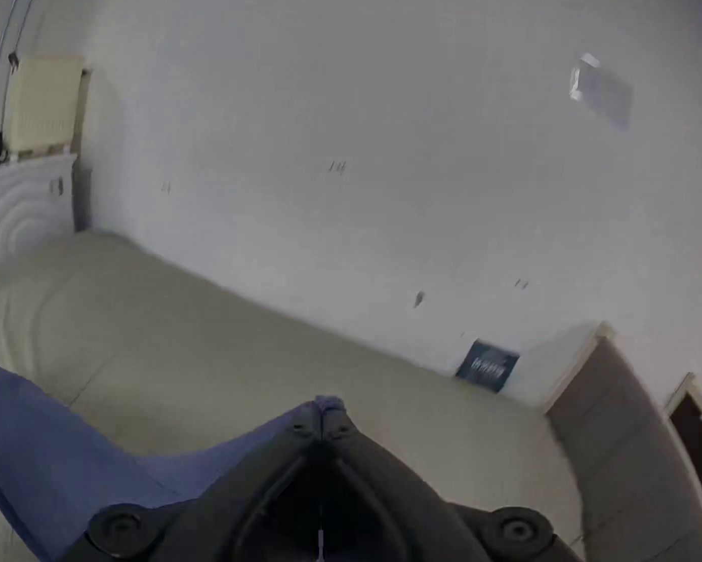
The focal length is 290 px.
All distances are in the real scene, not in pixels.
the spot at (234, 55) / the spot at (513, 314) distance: 117.8 centimetres
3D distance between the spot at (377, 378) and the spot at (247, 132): 81.6 centimetres
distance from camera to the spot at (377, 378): 75.0 centimetres
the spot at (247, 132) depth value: 76.7 centimetres
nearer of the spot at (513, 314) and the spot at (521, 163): The spot at (521, 163)
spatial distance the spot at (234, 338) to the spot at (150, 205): 70.9 centimetres
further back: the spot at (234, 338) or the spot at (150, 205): The spot at (150, 205)
